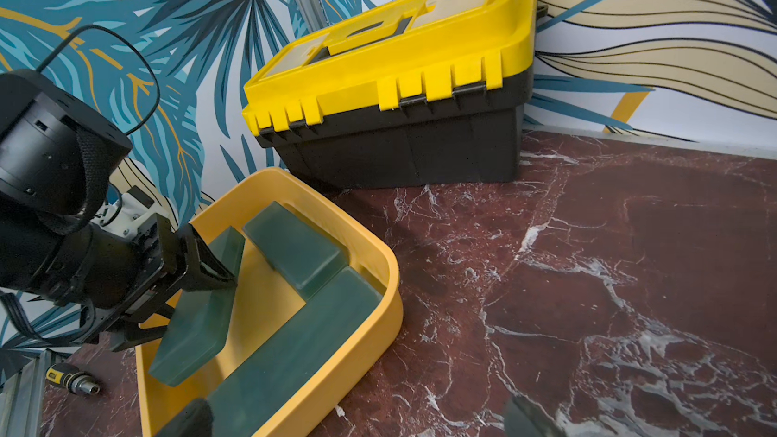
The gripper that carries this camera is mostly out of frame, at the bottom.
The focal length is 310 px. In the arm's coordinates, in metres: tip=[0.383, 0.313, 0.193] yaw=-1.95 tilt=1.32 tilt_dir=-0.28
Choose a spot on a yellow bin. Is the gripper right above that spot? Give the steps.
Yellow bin: pixel (268, 301)
Spot straight below the gripper: below the picture
Error right in the picture ≈ -0.184 m
Error up in the picture ≈ 0.206 m
Picture right, in the arm's axes = (cos(yaw), sin(yaw)) = (cos(-1.95), sin(-1.95)) = (-0.370, -0.929)
Picture up, in the arm's axes = (-sin(yaw), cos(yaw)) = (0.929, -0.370)
Move = error right × picture right + error up × picture up = -0.184 × (-0.370, -0.929) + 0.206 × (0.929, -0.370) = (0.259, 0.095) m
Target = tip + move = (0.383, 0.313) + (0.259, 0.095) = (0.642, 0.408) m
Distance to move = √(0.259² + 0.095²) = 0.276 m
Lined up (within 0.02 m)? 0.276 ≥ 0.02, so no
